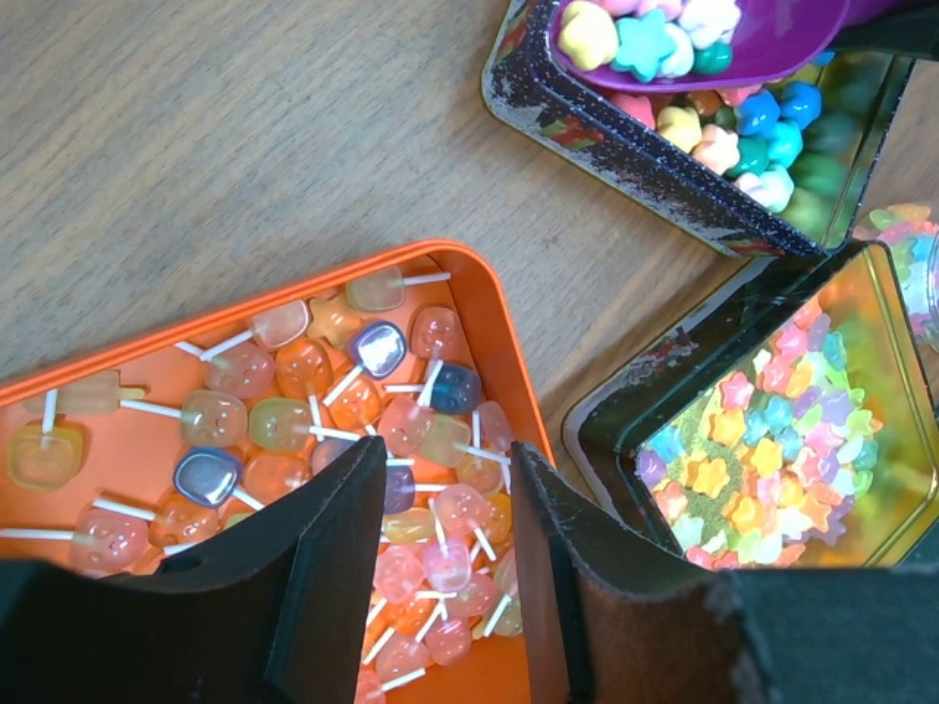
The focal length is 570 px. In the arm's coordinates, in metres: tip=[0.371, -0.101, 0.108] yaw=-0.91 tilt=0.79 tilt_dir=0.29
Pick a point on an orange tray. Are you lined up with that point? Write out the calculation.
Orange tray: at (135, 448)
Where the gripper would land if lowered straight down: (381, 393)
Gap right in the image ≈ -0.088 m
Gap up in the image ≈ -0.015 m
Image right, in the arm's axes = (cos(yaw), sin(yaw)) = (cos(-0.91), sin(-0.91)) = (0.614, -0.790)
Image up, in the arm's axes = (-sin(yaw), cos(yaw)) = (0.790, 0.614)
Move = gap right × image right + gap up × image up = -0.088 × (0.614, -0.790) + (-0.015) × (0.790, 0.614) = (-0.066, 0.060) m
Target = tip + move = (0.371, -0.101) + (-0.066, 0.060) = (0.305, -0.041) m
Length of the move = √((-0.066)² + 0.060²) = 0.089 m
Lined up (within 0.02 m)? 0.089 ≥ 0.02, so no
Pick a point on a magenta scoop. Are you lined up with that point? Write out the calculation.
Magenta scoop: at (781, 35)
Where the gripper would land if lowered straight down: (381, 393)
Gap right in the image ≈ 0.158 m
Gap up in the image ≈ 0.147 m
Image right, in the arm's axes = (cos(yaw), sin(yaw)) = (cos(-0.91), sin(-0.91)) = (0.614, -0.790)
Image up, in the arm's axes = (-sin(yaw), cos(yaw)) = (0.790, 0.614)
Move = gap right × image right + gap up × image up = 0.158 × (0.614, -0.790) + 0.147 × (0.790, 0.614) = (0.213, -0.035) m
Target = tip + move = (0.371, -0.101) + (0.213, -0.035) = (0.584, -0.136) m
Length of the move = √(0.213² + (-0.035)²) = 0.216 m
Lined up (within 0.02 m)? 0.216 ≥ 0.02, so no
